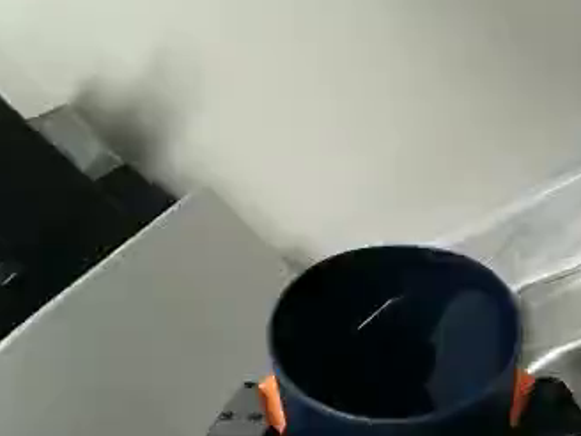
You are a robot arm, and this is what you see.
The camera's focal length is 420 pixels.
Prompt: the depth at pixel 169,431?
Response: 38.2 cm

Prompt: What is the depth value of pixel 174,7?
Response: 53.3 cm

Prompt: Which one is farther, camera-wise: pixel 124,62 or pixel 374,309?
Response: pixel 124,62

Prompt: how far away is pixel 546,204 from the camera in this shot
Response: 41.3 cm

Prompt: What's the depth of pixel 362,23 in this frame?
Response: 44.6 cm

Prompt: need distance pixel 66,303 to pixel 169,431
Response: 13.6 cm

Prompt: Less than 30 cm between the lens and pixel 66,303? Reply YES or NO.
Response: NO

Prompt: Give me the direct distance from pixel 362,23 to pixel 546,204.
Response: 26.3 cm

